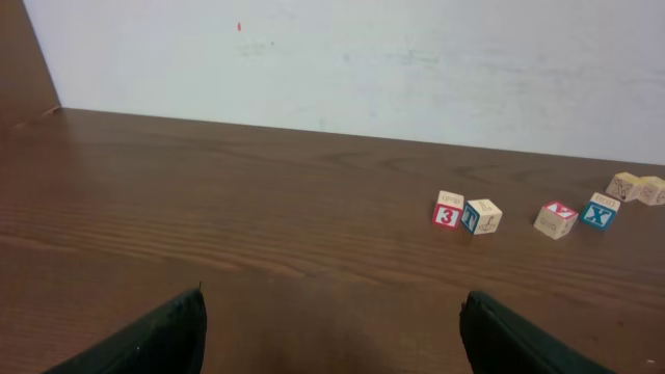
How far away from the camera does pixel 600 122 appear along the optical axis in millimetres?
555

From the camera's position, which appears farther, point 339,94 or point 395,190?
point 339,94

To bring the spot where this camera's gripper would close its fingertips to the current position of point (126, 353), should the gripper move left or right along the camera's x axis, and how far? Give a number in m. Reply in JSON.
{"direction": "left", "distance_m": 0.037}

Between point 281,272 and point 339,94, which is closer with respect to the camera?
point 281,272

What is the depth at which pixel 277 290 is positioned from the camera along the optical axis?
0.994ft

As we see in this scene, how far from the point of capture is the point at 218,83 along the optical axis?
0.575 metres

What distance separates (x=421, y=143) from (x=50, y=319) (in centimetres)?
53.7

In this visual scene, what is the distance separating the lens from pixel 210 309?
281 millimetres

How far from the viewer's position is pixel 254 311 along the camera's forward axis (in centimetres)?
28.3

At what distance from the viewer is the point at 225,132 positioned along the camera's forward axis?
0.586 m

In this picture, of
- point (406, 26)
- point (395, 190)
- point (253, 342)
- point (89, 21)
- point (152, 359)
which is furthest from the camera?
point (89, 21)

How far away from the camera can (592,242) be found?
39.4 cm

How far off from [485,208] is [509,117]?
259 mm

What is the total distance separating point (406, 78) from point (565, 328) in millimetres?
400

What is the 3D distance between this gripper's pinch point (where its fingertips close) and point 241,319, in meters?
0.209

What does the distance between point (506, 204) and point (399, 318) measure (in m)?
0.257

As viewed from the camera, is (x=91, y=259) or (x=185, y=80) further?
(x=185, y=80)

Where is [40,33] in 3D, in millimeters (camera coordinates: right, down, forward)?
(-492, -257, 558)

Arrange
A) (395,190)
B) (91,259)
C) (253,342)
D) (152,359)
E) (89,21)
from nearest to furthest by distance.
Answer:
1. (152,359)
2. (253,342)
3. (91,259)
4. (395,190)
5. (89,21)

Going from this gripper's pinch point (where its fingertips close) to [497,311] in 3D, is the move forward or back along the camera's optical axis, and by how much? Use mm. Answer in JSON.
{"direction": "back", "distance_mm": 17}

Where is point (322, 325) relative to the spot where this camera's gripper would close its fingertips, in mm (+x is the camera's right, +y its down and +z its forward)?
(-9, 79, 181)

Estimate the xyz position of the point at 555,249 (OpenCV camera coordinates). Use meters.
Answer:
(0.249, 0.070, 0.378)

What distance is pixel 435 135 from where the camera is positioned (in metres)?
0.591

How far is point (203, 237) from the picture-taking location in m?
0.355

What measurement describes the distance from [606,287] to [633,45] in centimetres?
38.7

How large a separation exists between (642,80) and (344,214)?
20.34 inches

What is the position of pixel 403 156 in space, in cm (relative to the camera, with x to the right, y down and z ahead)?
(11.2, -5.2, 55.3)
